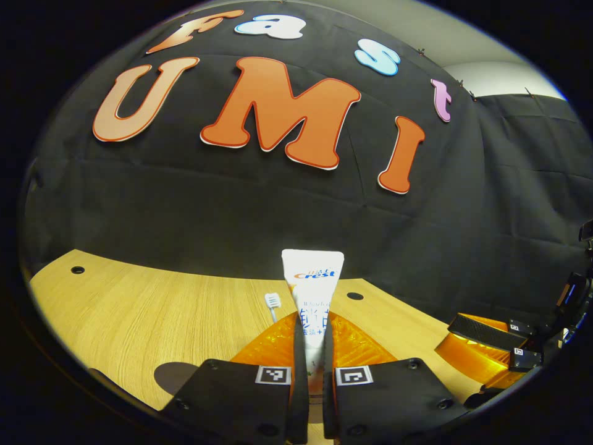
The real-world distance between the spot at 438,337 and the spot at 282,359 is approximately 51 cm.
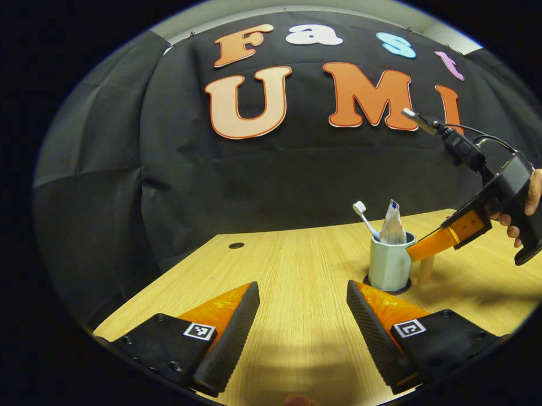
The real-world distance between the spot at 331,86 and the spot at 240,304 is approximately 66 cm.
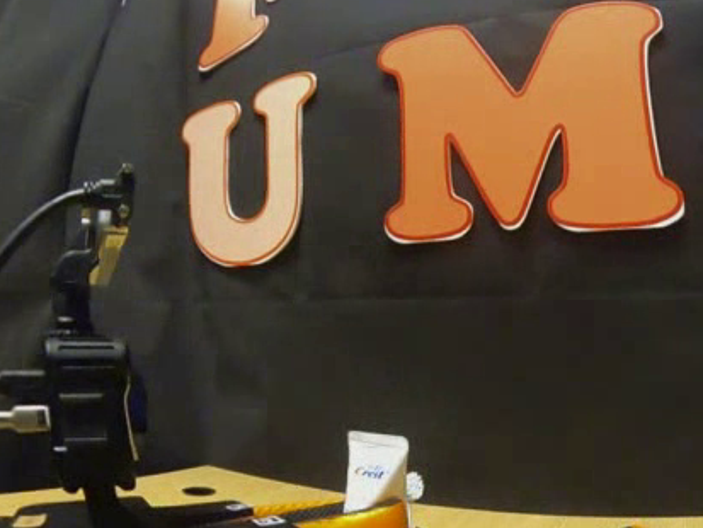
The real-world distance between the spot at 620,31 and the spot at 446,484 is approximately 68 cm.
